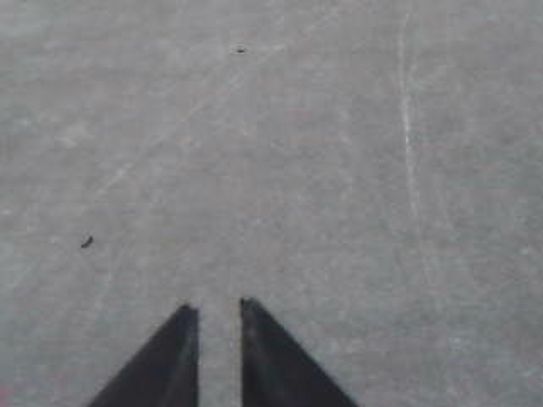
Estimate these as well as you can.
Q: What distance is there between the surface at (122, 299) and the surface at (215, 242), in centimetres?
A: Around 4.6 cm.
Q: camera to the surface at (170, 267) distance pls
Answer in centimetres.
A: Depth: 29.4 cm.
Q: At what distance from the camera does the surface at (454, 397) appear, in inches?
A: 9.8 in.
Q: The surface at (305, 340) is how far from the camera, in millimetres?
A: Around 267 mm.
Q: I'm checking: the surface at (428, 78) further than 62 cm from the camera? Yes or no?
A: no
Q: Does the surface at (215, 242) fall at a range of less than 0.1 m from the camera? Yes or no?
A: no
